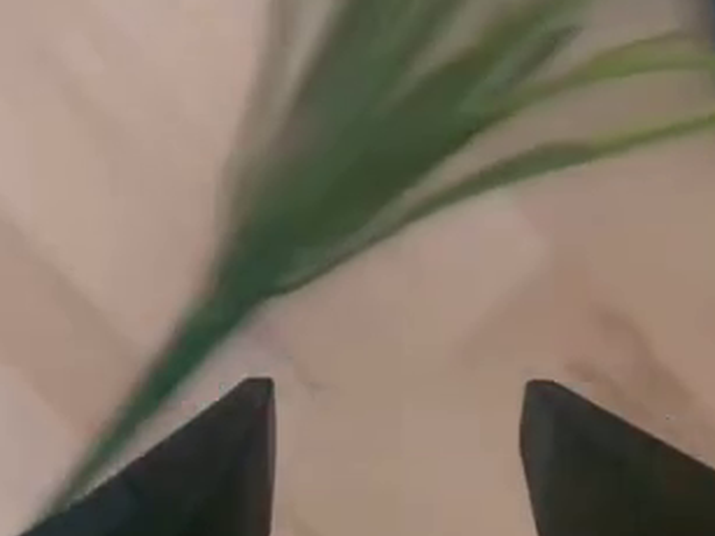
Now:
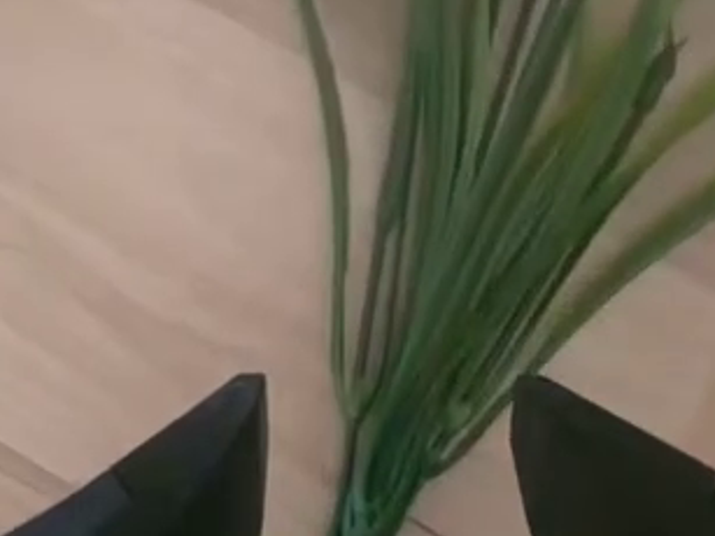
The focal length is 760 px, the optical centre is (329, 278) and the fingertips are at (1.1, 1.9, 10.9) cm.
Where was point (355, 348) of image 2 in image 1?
[246, 178]
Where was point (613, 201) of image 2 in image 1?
[481, 132]
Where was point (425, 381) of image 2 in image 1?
[287, 221]
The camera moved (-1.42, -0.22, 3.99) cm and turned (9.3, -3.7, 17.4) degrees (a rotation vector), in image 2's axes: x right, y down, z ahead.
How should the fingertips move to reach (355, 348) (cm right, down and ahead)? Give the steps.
Same point in image 1: (246, 178)
Lens distortion: small
Corrected for the turn = (246, 178) rotated by (-9.3, 3.7, -17.4) degrees = (288, 322)
Disparity in x = 288 - 355 = -67 px
Pixels from centre = 288 - 329 = -41 px
Depth = (focal length * move right - pixels from centre * move ahead) / disparity = (760 * (-1.42) - (-41) * 3.99) / (-67) = (-1079.2 - (-163.59)) / (-67) = -915.61 / (-67) = 13.7 cm
Right of the camera = (x - centre x) * depth / focal length = (355 - 329) * 13.7 / 760 = 0.5 cm
Down from the camera = (y - centre y) * depth / focal length = (348 - 278) * 13.7 / 760 = 1.3 cm
Offset = (right, down, depth) - fingertips = (0.5, 1.3, 13.7) - (1.1, 1.9, 10.9) = (-0.6, -0.6, 2.8) cm
Between the fingers? no
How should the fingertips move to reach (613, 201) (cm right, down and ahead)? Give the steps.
Same point in image 1: (481, 132)
Lens distortion: small
Corrected for the turn = (481, 132) rotated by (-9.3, 3.7, -17.4) degrees = (496, 209)
Disparity in x = 496 - 613 = -117 px
Pixels from centre = 496 - 329 = 167 px
Depth = (focal length * move right - pixels from centre * move ahead) / disparity = (760 * (-1.42) - 167 * 3.99) / (-117) = (-1079.2 - 666.33) / (-117) = -1745.53 / (-117) = 14.9 cm
Right of the camera = (x - centre x) * depth / focal length = (613 - 329) * 14.9 / 760 = 5.6 cm
Down from the camera = (y - centre y) * depth / focal length = (201 - 278) * 14.9 / 760 = -1.5 cm
Offset = (right, down, depth) - fingertips = (5.6, -1.5, 14.9) - (1.1, 1.9, 10.9) = (4.5, -3.4, 4.0) cm
Between the fingers? no
